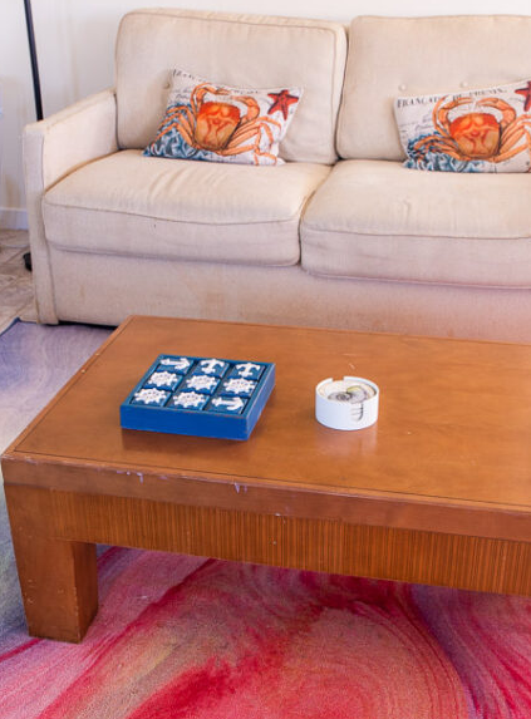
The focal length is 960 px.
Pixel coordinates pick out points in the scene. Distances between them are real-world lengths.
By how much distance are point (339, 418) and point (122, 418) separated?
0.38 meters

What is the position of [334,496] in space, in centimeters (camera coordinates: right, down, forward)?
(11, 21, 152)

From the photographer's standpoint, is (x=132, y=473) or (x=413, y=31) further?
(x=413, y=31)

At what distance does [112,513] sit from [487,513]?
2.03ft

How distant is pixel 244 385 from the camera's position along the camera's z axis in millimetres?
1744

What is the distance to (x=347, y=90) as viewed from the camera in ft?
10.4

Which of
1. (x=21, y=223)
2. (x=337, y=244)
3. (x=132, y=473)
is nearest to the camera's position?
(x=132, y=473)

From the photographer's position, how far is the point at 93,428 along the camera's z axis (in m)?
1.71

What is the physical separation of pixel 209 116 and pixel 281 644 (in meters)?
1.85

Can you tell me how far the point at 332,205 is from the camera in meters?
2.71

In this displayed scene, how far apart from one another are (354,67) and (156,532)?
2.04 meters

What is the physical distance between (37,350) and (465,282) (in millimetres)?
1278

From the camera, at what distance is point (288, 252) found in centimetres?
273

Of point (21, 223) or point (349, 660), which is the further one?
point (21, 223)

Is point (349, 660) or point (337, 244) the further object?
point (337, 244)

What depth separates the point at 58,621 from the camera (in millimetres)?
1765

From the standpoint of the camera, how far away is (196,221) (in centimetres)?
274

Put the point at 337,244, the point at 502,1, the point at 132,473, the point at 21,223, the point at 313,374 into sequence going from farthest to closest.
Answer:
the point at 21,223 > the point at 502,1 > the point at 337,244 > the point at 313,374 > the point at 132,473

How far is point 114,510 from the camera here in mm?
1633

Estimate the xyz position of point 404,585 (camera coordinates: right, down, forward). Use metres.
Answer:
(0.28, 0.45, 1.93)

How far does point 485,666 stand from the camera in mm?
1723

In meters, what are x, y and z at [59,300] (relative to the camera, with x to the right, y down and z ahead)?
(-0.65, -0.19, 3.01)

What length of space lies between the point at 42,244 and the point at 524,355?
1.59 metres
